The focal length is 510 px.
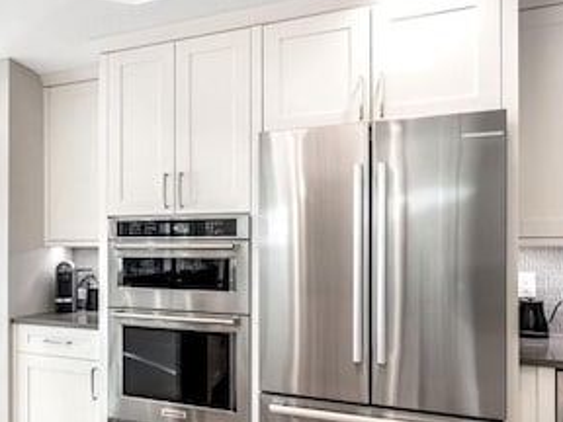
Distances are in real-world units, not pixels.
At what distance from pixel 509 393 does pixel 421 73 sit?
4.30 feet

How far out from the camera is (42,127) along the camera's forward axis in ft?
10.1

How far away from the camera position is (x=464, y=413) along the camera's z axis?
2.13 metres

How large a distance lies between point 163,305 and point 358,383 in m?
0.98

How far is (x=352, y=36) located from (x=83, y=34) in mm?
1342

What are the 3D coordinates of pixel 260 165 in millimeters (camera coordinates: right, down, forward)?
(-119, -198, 2375)

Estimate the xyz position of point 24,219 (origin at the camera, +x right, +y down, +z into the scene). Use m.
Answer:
(-1.57, 0.05, 2.85)

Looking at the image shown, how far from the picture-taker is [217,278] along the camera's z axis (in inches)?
97.5

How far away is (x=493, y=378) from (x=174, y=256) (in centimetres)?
143

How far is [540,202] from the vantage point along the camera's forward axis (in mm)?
2552

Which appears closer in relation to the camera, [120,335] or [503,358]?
[503,358]

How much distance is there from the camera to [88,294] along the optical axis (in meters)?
3.20

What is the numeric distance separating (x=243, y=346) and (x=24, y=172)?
1.71 metres

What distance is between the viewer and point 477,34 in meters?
2.35

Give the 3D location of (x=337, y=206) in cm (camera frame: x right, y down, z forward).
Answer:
(20, -1, 228)

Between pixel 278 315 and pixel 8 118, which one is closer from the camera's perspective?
pixel 278 315

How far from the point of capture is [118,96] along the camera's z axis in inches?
105

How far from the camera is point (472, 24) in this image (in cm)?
237

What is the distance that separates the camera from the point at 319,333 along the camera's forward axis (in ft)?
7.35

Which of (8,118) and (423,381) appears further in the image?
(8,118)

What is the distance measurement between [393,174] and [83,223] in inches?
72.3
